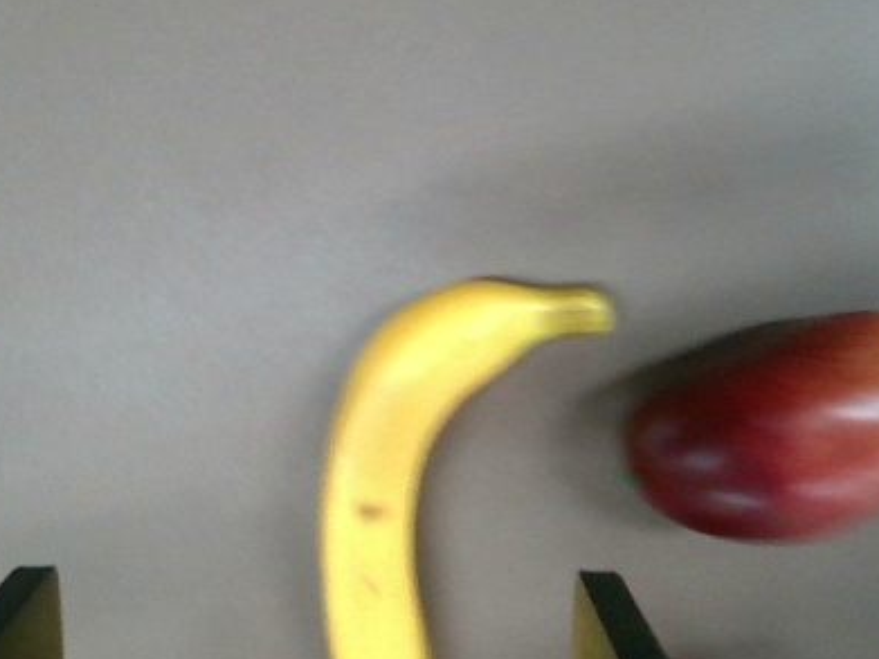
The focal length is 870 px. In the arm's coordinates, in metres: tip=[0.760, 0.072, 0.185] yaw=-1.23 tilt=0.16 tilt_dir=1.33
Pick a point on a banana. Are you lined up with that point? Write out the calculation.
Banana: at (396, 522)
Going straight down, the gripper lands at: (397, 463)
Offset right in the image: about -0.001 m
Offset up in the image: about -0.021 m
Image right, in the arm's axes = (cos(yaw), sin(yaw)) = (cos(-1.23), sin(-1.23)) = (0.334, -0.942)
Image up, in the arm's axes = (-sin(yaw), cos(yaw)) = (0.942, 0.334)
Move = offset right * image right + offset up * image up = -0.001 * (0.334, -0.942) + (-0.021) * (0.942, 0.334) = (-0.020, -0.006) m
Goal = tip + move = (0.760, 0.072) + (-0.020, -0.006) = (0.740, 0.066) m
Distance to move = sqrt((-0.020)^2 + (-0.006)^2) = 0.021 m
Lined up (within 0.02 m)? 0.021 >= 0.02, so no
